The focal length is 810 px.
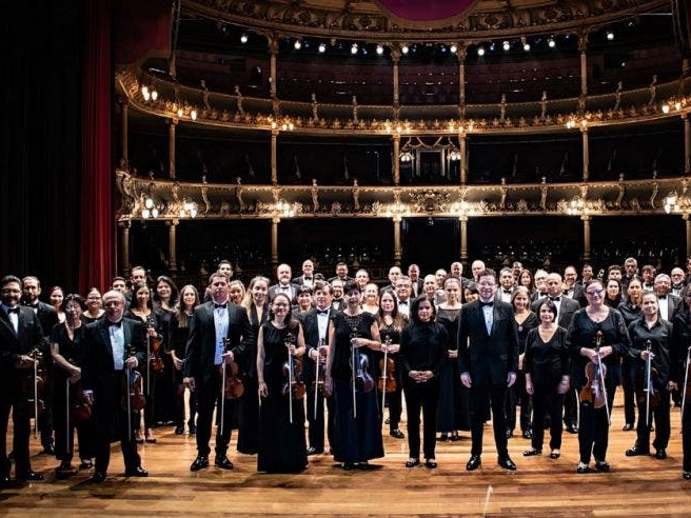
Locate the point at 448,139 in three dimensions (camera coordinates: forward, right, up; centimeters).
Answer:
(2286, 291, 339)

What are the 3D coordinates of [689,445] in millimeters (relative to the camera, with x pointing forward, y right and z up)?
(6638, 2877, -1566)

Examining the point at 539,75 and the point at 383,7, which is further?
the point at 539,75

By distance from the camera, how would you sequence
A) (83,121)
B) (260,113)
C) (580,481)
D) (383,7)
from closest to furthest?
(580,481) → (83,121) → (383,7) → (260,113)

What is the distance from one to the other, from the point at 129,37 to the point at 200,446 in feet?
23.4

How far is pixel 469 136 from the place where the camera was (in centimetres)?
2301

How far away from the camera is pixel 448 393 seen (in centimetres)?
862

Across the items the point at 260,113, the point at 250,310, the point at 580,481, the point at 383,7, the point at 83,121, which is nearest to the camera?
the point at 580,481

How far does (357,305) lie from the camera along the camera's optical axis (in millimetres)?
7337

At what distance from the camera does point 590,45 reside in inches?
899

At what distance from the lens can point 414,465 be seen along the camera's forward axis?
737 cm

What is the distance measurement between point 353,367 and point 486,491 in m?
1.59

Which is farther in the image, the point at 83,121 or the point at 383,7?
the point at 383,7

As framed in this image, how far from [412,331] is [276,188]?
14.5 m

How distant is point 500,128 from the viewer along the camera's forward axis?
71.4 feet

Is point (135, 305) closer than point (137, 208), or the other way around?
point (135, 305)

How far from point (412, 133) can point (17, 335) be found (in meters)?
16.1

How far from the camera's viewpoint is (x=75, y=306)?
287 inches

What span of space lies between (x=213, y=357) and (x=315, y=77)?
17141 millimetres

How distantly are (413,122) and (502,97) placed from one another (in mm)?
2505

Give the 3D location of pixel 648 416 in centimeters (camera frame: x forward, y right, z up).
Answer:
(758, 289, -150)

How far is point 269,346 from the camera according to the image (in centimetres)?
725

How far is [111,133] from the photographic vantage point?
1189 cm
